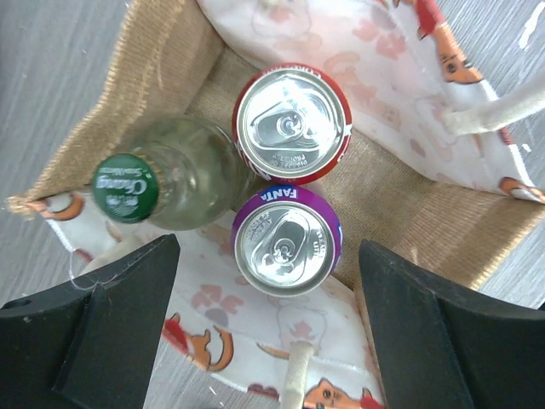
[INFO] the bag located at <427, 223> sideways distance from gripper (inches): right by 4
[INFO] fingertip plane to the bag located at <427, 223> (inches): 2
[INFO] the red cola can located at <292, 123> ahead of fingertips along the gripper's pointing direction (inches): 2
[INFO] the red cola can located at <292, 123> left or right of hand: right
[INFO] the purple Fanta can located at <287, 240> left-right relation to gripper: right
